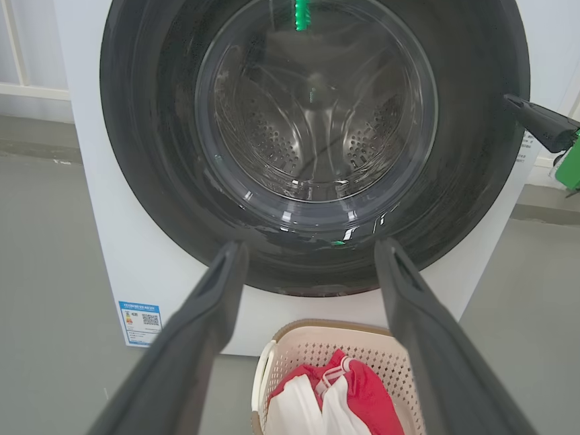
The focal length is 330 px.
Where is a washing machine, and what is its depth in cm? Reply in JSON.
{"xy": [290, 81], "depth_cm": 40.6}
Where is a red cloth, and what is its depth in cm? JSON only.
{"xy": [367, 399], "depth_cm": 46.1}
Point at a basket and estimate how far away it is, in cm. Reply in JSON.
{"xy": [308, 340], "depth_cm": 57.0}
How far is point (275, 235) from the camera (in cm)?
47.4
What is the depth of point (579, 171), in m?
0.253
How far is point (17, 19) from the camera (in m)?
1.068
